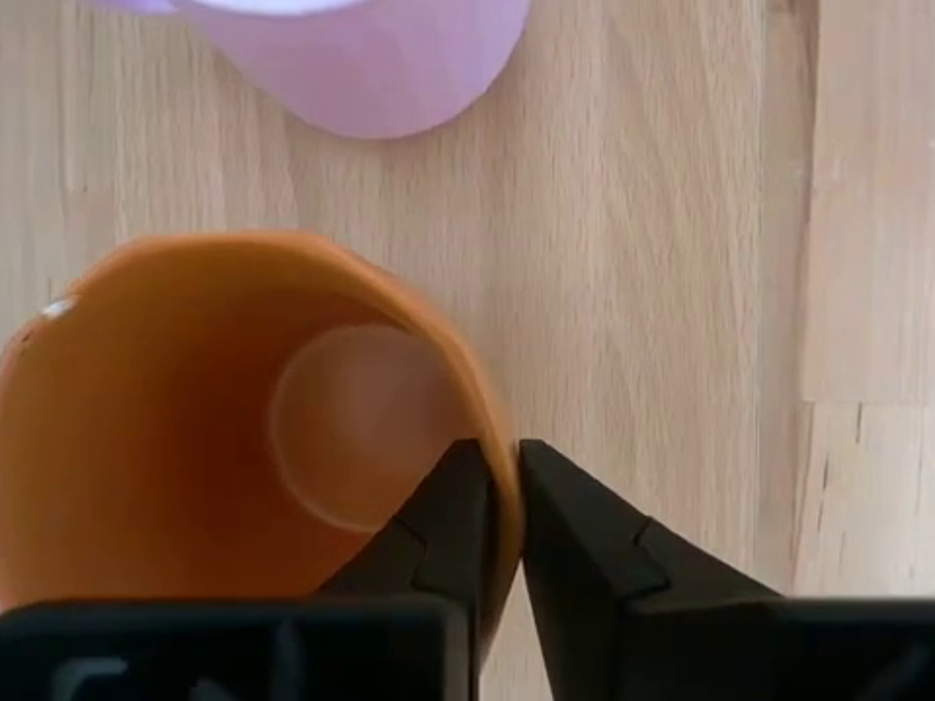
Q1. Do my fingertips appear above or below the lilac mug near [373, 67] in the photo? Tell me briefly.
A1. In the photo, the fingertips are below the lilac mug near [373, 67].

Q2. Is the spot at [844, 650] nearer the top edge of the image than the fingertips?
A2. No.

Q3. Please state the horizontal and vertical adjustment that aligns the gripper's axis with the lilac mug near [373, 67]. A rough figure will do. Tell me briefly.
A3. Move 3 centimetres to the left and 7 centimetres up.

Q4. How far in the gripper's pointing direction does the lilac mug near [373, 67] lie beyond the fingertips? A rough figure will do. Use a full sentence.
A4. The fingertips would come level with the lilac mug near [373, 67] after a forward move of 6 centimetres.

